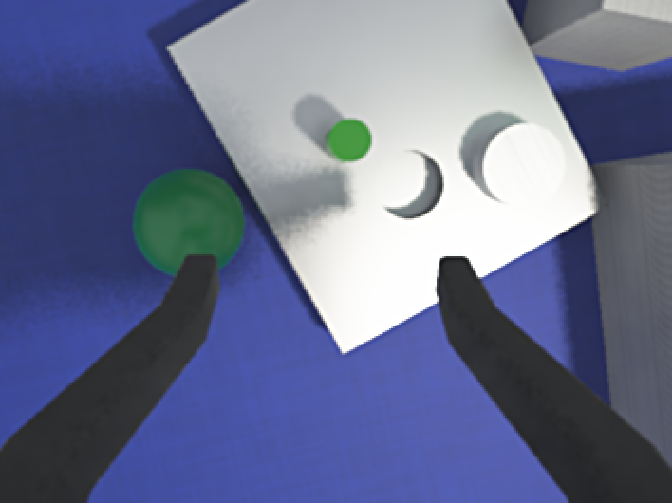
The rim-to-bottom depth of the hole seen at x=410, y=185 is 1.2 centimetres.
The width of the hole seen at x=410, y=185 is 2.5 centimetres.
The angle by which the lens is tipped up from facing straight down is 9 deg.
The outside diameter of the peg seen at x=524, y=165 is 2.8 centimetres.
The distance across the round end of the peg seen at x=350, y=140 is 1.4 centimetres.
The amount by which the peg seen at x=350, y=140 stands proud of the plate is 2.4 centimetres.
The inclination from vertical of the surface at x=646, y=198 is 0 deg.
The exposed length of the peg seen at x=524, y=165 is 1.3 centimetres.
